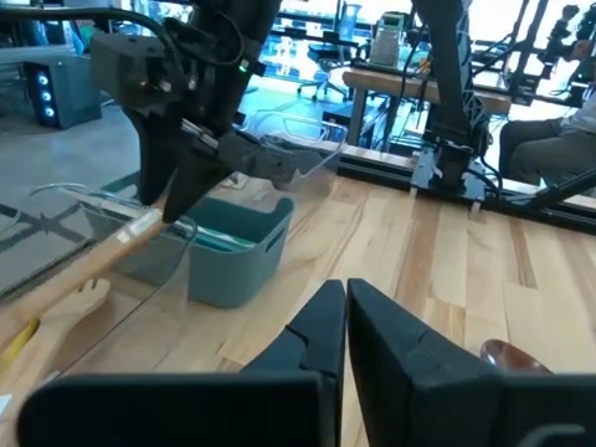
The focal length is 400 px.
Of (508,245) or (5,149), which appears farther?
(5,149)

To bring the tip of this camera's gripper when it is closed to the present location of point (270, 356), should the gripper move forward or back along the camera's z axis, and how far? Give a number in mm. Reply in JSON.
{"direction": "back", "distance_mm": 44}

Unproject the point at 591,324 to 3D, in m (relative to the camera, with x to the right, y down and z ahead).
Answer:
(0.331, 0.114, 0.437)

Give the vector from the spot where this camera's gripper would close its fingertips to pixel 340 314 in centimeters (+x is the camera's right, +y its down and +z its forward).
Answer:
(-0.5, -0.2, -2.8)

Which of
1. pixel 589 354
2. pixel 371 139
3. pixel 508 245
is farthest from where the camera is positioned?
pixel 371 139

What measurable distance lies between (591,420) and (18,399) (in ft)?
0.799

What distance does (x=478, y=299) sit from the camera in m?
0.461

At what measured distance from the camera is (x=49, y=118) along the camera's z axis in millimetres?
3335

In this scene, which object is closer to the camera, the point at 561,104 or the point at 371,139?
the point at 561,104

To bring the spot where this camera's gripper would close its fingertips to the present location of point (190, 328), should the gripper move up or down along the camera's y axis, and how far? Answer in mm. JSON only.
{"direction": "down", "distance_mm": 80}

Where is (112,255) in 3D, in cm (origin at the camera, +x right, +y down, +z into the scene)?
(-14.4, 2.5, 31.5)

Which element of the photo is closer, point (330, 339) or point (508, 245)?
point (330, 339)

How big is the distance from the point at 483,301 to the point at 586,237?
0.305 meters

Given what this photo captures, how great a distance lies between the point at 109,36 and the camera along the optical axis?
257 millimetres

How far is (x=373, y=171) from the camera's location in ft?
2.457

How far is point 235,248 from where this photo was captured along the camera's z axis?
1.549ft

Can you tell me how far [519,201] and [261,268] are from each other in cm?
49.8

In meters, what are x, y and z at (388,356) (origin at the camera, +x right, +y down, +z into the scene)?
(0.015, 0.023, 0.068)

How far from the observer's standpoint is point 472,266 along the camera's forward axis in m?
0.522

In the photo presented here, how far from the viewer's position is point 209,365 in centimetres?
34.8

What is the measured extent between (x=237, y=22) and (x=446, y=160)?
1.642 feet

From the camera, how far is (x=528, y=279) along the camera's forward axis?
50.6 cm

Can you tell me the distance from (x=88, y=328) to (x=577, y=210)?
29.62 inches

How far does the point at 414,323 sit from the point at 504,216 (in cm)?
67.6

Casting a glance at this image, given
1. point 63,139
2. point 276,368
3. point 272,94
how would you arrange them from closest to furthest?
point 276,368, point 63,139, point 272,94

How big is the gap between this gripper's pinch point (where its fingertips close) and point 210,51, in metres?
0.236

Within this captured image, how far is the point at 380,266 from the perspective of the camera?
0.506 meters
